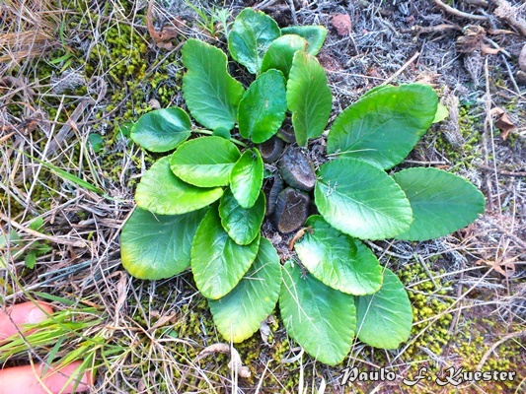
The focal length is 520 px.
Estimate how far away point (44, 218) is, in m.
0.255
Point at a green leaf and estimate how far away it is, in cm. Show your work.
Position in the image: (384, 124)
Edges: (328, 152), (436, 98)
Size in the image = √((436 - 328)² + (152 - 98)²) = 121 px
Physical size ≈ 5.6 cm
Distance from the camera = focal length × physical size / size in the image = 520 × 5.6 / 121 = 24.1 cm
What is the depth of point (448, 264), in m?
0.262
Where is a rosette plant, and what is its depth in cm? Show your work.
Position in the image: (233, 198)
Edges: (183, 92), (411, 307)
Size in the image = √((411 - 183)² + (307 - 92)²) = 313 px
Physical size ≈ 14.7 cm
Distance from the camera = focal length × physical size / size in the image = 520 × 14.7 / 313 = 24.4 cm
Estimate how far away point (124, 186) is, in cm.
25.7
